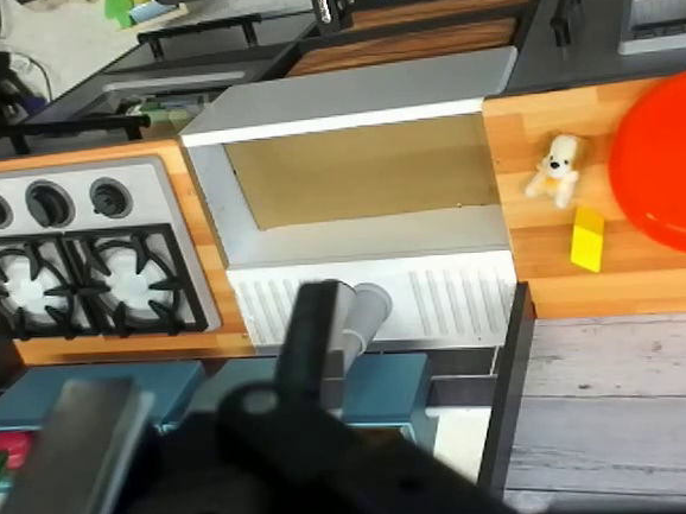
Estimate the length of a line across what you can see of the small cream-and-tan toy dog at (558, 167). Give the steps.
Actual size ≈ 6.0 cm
Edge pixels: (548, 195), (571, 136)
Apparent size = √((571 − 548)² + (195 − 136)²) = 63 px
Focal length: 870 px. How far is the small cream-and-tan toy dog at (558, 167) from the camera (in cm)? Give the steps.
Depth = focal length × actual size ÷ apparent size = 870 × 6.0 ÷ 63 = 82.9 cm
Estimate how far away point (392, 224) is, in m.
1.005
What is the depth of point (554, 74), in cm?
83.2
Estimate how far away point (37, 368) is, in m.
1.150
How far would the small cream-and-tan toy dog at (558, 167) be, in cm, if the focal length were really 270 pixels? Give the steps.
Depth = focal length × actual size ÷ apparent size = 270 × 6.0 ÷ 63 = 25.7 cm
